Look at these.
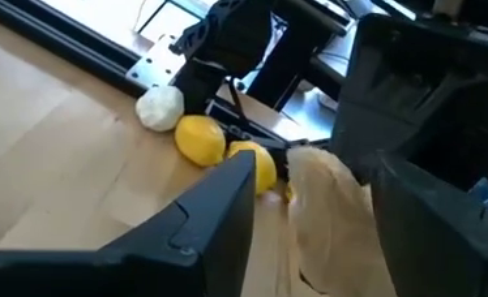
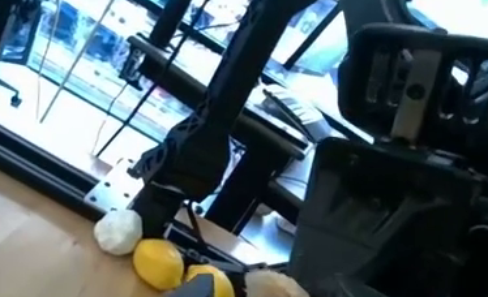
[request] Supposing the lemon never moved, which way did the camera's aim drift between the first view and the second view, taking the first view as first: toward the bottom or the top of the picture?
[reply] the top
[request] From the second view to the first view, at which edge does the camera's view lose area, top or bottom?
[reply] top
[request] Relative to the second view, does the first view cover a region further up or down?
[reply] down
